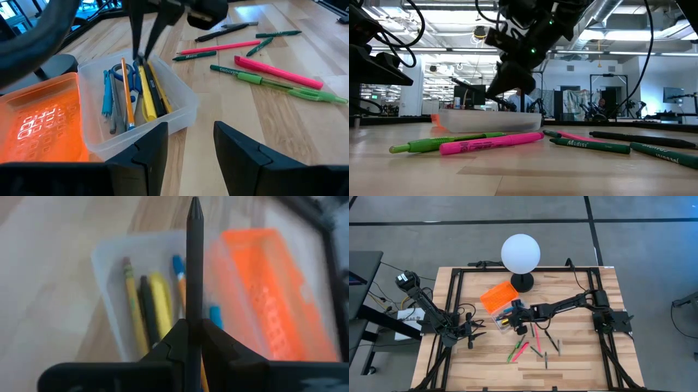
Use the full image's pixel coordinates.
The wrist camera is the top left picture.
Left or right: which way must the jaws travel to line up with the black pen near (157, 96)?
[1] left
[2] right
[1]
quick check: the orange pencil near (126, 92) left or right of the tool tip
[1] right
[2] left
[2]
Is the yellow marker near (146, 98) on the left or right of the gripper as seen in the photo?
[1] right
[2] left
[2]
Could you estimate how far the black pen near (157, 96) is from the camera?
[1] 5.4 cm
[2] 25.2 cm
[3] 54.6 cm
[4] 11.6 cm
[2]
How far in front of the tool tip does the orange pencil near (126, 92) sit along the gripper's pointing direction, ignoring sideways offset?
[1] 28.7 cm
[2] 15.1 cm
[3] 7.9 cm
[2]
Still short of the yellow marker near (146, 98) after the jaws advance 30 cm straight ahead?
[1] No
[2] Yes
[1]
